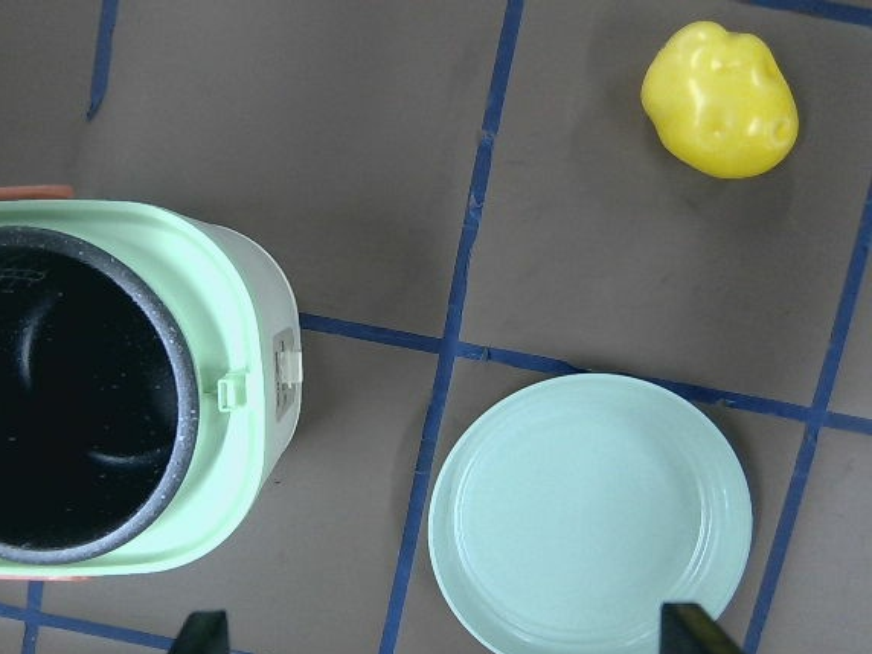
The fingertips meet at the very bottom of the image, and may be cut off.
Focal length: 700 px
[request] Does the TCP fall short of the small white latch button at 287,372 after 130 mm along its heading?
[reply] yes
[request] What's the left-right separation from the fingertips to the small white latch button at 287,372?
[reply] 2.5 in left
